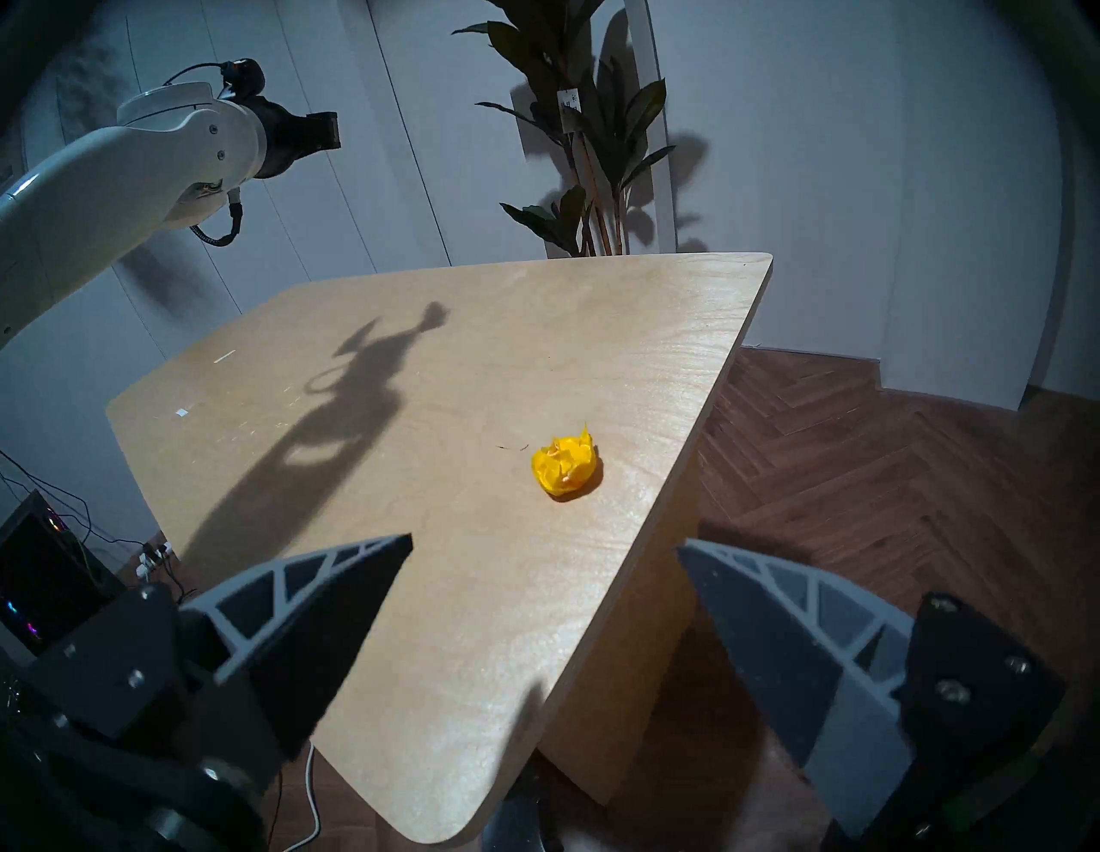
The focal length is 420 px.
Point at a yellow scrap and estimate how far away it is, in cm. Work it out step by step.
Location: (564, 464)
Opposite edges: (535, 476), (597, 451)
Apparent span = √((597 - 535)² + (476 - 451)²) = 67 px
Actual span ≈ 3.9 cm
Distance = focal length · actual span / apparent span = 420 · 3.9 / 67 = 24.4 cm
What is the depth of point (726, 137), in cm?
128.8
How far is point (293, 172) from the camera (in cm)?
187.5
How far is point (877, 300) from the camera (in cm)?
131.6
